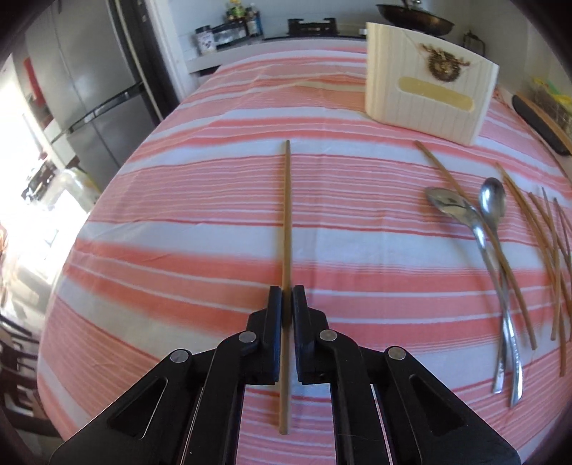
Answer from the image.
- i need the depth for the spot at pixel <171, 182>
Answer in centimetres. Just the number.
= 20.1
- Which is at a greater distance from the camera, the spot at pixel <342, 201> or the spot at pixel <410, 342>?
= spot at pixel <342, 201>
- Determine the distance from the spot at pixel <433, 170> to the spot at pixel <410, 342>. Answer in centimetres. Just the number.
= 15.7
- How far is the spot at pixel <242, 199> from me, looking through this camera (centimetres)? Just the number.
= 17.3
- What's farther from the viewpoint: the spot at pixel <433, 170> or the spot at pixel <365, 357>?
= spot at pixel <433, 170>
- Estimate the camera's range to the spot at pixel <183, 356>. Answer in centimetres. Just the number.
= 6.2
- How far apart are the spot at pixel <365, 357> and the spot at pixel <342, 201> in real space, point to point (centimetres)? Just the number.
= 11.6
